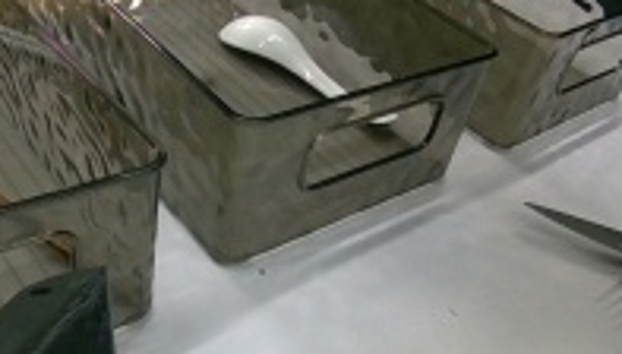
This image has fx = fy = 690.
Tell me which of the surface at <304, 305> and the surface at <576, 105> sits nearer to the lens. surface at <304, 305>
depth of the surface at <614, 289>
Report lengths in m. 0.332
I need to know if the surface at <55, 153> is closer than 0.7 metres to the camera. yes
distance camera the surface at <99, 137>
Report lengths in m. 0.264
